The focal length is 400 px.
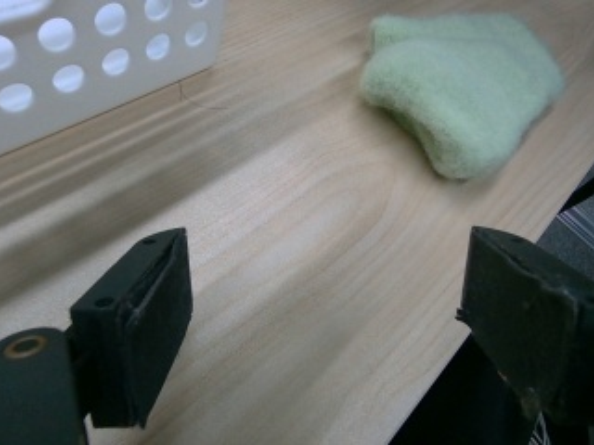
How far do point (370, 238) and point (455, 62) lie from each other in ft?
0.271

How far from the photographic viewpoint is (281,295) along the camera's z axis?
0.412 feet

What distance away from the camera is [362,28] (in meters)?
0.203

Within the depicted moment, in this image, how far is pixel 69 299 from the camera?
10.9 cm

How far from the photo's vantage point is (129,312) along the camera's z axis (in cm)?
6.3

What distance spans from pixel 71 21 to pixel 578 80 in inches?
10.23

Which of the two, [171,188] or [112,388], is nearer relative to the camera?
[112,388]

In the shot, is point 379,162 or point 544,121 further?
point 544,121

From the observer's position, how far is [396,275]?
0.461 feet

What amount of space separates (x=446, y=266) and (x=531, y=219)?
2.13 inches

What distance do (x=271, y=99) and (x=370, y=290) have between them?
0.280 feet

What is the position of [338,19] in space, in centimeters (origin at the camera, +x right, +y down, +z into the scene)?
(2.1, -10.2, 20.1)

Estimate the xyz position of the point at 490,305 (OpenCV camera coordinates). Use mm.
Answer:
(43, 18, 88)

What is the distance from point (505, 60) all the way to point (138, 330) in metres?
0.183

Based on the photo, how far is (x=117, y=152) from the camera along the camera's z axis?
13.3 centimetres

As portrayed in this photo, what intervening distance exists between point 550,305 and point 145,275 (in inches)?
2.80

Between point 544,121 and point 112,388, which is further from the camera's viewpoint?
point 544,121

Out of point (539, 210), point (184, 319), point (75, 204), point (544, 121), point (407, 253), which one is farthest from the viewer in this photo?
point (544, 121)

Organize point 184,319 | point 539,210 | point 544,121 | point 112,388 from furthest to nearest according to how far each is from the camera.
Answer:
point 544,121
point 539,210
point 184,319
point 112,388

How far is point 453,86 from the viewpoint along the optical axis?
156 millimetres

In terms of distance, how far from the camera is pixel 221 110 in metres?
0.154

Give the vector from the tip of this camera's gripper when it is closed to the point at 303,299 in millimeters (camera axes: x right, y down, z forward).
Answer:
(-8, 17, 13)

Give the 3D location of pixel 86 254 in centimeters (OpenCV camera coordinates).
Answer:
(-6.1, 0.9, 11.5)

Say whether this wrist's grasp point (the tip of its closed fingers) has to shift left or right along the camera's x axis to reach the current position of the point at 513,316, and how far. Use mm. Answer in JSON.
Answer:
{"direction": "right", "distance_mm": 34}

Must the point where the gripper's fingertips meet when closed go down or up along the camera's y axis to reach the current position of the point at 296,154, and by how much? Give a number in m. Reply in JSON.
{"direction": "up", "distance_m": 0.033}

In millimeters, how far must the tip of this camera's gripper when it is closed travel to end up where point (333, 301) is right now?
24

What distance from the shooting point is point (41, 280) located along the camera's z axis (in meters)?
0.109
